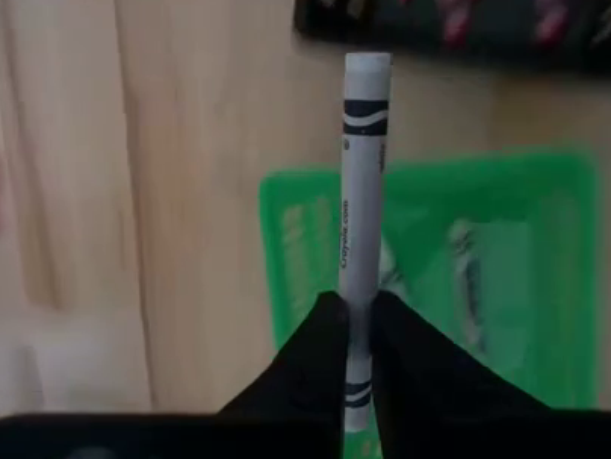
1. Need to know the nearer one: the silver-grey crayon seen at [362, 184] or the green tray seen at [513, 261].
silver-grey crayon
2. From the camera, how far is the spot at pixel [133, 217]? I need it in cm. Number only.
27.9
3. Checking: how far is the spot at pixel [409, 327] from my camera right now? I need it in cm. Number only.
8.6
4. From where the camera stands, is the spot at pixel [328, 324] or the spot at pixel [573, 67] closer?
spot at pixel [328, 324]
5. Distance of the spot at pixel [161, 259] from the lens? I need it in cm. Number only.
27.8
6. Tell me if the spot at pixel [527, 24] is farther away than the spot at pixel [454, 338]. (yes/no)
no
